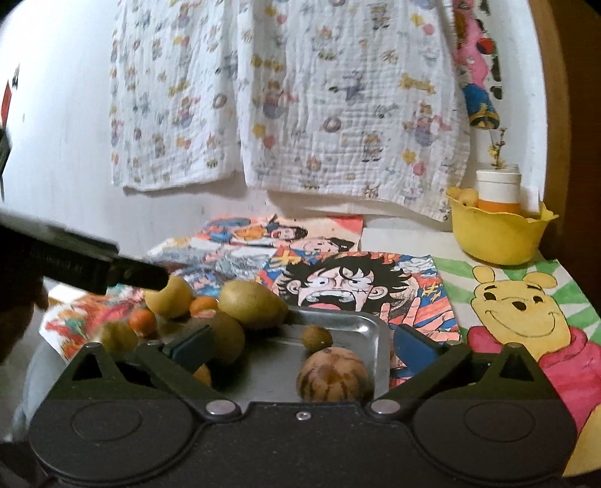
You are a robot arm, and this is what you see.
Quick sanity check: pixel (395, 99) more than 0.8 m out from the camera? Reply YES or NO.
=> NO.
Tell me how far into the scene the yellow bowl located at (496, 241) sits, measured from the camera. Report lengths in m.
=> Approximately 0.359 m.
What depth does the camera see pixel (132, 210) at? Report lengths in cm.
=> Approximately 78.7 cm.
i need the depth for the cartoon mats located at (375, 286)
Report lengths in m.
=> Approximately 0.371 m.
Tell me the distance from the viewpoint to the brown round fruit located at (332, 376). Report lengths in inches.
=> Approximately 7.0 in.
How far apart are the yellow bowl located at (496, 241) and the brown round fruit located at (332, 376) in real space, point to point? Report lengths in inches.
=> Approximately 13.7 in.
